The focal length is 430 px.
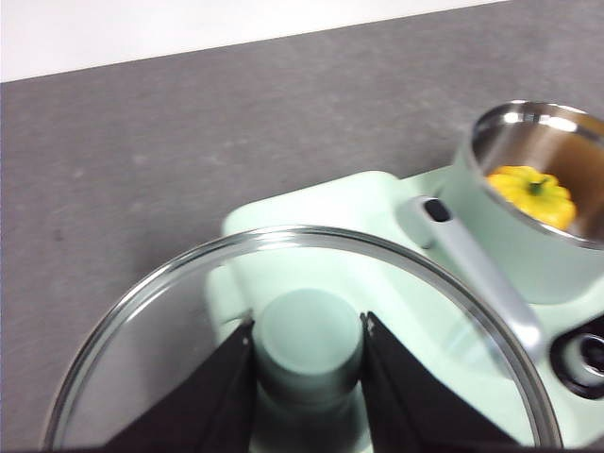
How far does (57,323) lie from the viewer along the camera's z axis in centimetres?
36.2

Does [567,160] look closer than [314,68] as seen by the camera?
Yes

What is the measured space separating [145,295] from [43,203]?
0.350m

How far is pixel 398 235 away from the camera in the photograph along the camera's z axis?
342 mm

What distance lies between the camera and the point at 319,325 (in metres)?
0.109

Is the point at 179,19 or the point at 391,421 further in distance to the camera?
the point at 179,19

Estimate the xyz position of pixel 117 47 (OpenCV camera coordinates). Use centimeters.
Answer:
(-25.9, -24.3, 58.3)

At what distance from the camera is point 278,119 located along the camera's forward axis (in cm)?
55.3

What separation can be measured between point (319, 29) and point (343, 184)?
0.435 m

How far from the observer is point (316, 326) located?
4.27 inches

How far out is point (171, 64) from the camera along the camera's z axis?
1.985 feet

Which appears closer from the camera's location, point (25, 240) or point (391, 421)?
point (391, 421)

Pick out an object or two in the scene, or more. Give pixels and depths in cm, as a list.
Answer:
- lid [302,330]: 10.7 cm

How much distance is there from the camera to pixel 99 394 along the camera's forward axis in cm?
14.2

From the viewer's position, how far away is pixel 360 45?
680 millimetres

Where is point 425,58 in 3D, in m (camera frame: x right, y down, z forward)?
(0.181, -0.262, 0.671)

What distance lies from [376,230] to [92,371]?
0.787ft

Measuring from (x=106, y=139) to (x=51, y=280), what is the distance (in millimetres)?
190
